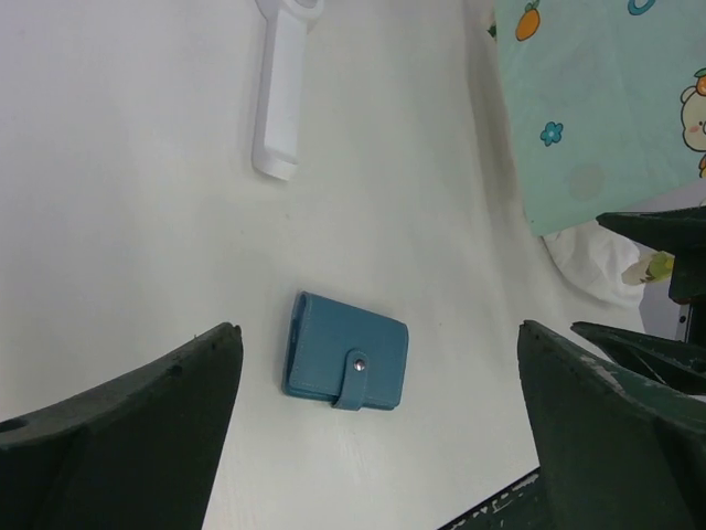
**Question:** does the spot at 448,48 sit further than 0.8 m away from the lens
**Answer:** no

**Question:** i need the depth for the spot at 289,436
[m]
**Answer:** 0.345

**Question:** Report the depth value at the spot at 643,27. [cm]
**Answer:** 40.2

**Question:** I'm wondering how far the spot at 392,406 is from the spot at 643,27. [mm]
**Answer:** 396

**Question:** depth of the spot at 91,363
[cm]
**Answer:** 28.4

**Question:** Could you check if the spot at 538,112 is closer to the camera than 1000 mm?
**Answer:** yes

